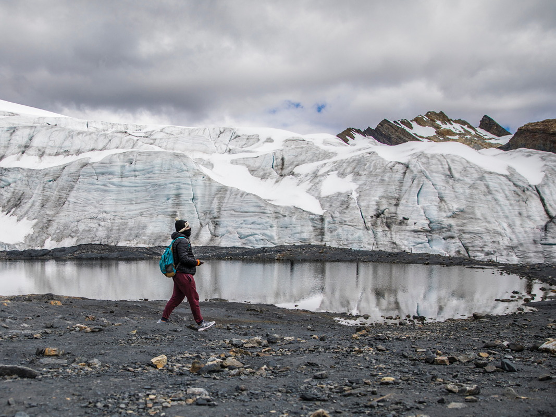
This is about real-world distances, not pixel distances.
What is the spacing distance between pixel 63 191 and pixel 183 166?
1110cm

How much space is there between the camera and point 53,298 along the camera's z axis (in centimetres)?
1104

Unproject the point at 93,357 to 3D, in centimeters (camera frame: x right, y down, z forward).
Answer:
(-217, 176, 477)

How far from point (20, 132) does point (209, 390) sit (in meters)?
48.0

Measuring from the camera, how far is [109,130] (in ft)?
199

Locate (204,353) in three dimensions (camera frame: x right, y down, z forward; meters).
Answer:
(-0.97, 1.92, 5.34)

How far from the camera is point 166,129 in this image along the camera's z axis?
60.1 meters

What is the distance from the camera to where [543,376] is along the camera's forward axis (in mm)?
3927

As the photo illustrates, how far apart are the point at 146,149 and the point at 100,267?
23609 millimetres

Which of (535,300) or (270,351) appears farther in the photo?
(535,300)

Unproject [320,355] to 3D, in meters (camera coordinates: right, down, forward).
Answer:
(0.57, 1.98, 5.36)

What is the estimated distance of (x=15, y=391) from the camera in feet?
11.1

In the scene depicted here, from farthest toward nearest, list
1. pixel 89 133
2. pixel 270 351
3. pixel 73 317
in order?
pixel 89 133, pixel 73 317, pixel 270 351

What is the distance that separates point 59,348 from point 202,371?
1.90 m

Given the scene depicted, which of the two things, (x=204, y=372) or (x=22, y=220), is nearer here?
(x=204, y=372)

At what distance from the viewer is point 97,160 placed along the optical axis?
130ft

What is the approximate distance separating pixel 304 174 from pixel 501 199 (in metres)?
19.1

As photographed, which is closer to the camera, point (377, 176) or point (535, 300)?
point (535, 300)

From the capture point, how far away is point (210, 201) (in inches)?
1495

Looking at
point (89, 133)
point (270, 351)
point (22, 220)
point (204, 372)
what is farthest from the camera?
point (89, 133)

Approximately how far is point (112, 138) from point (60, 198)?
1114cm

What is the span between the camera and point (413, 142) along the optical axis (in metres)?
44.4

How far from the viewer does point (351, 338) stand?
694 centimetres
